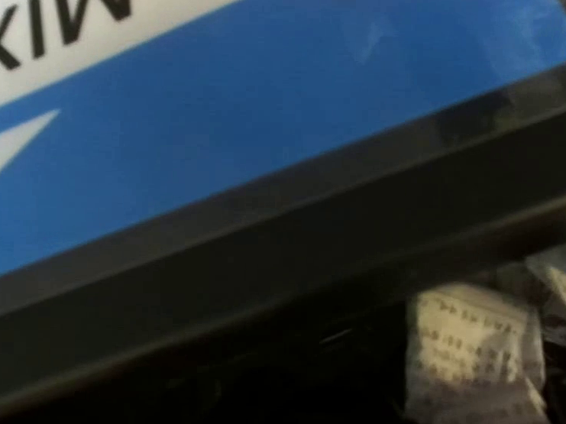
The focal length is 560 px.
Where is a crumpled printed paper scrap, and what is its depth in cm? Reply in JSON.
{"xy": [480, 359], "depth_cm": 11.5}
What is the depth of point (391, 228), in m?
0.088
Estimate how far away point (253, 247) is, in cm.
9.2
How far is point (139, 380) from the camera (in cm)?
10.0
